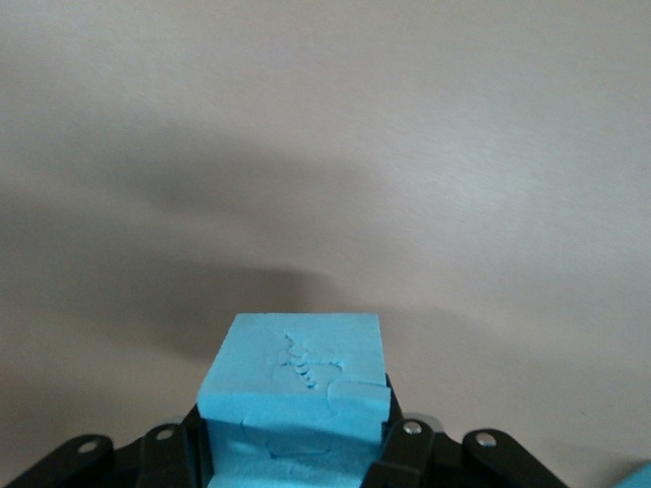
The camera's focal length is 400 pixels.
How far back from the lens is pixel x=437, y=276, in inches?
Answer:
9.6 in
Guess how far pixel x=606, y=189 is from the lens. In inches, please.
Answer:
9.0 in
Give the depth of pixel x=63, y=31 relative to the camera. In inches, please.
Answer:
8.9 in
Could you estimate how far the teal-blue foam cube located at x=294, y=390 is from the camera, in inches?
Answer:
4.6 in
What's the camera's distance to pixel x=24, y=412, in inches?
Answer:
10.7 in
So how far away from us is pixel x=219, y=67 in this picture, in inches?
Answer:
8.9 in
depth of pixel x=327, y=168
In inches, please.
Answer:
9.2 in
Say the depth of pixel x=515, y=62. In inches, please.
Answer:
8.7 in
